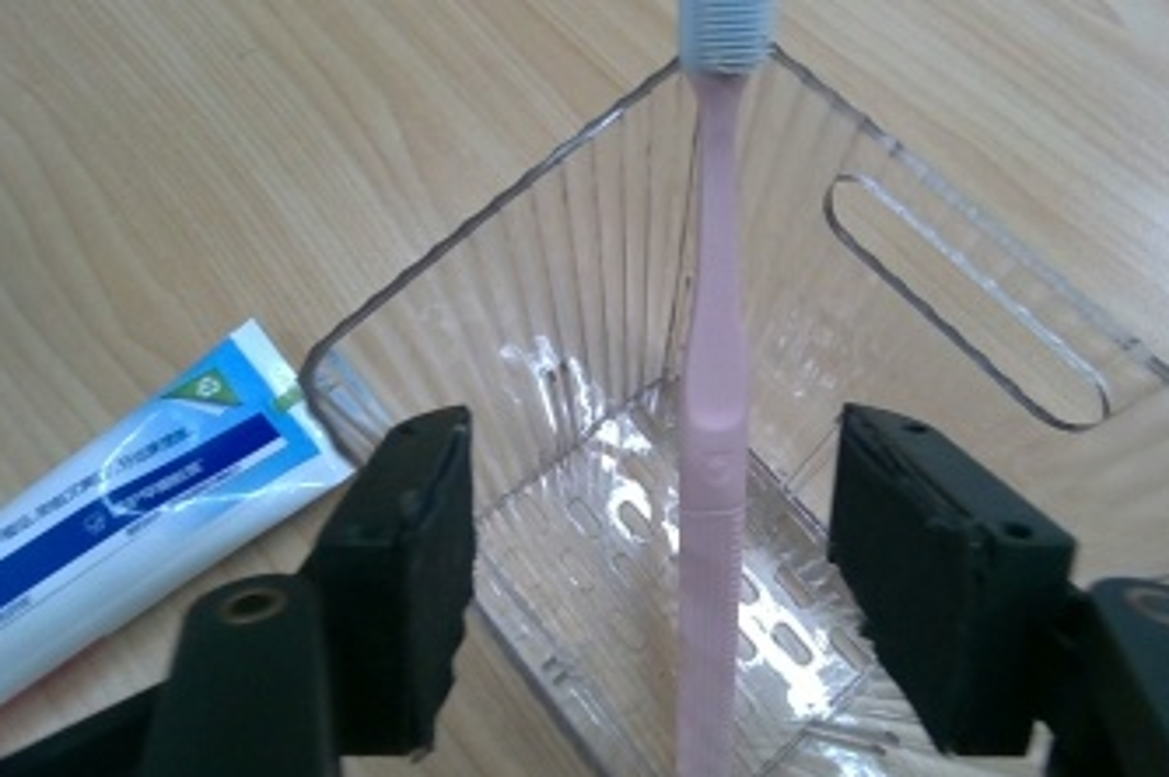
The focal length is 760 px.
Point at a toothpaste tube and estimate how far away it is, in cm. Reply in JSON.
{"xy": [218, 460], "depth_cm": 20.2}
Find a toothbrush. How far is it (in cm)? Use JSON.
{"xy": [719, 341], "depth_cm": 13.2}
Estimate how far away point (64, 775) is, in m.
0.06
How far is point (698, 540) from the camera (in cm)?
14.0
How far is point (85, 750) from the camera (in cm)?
6.2
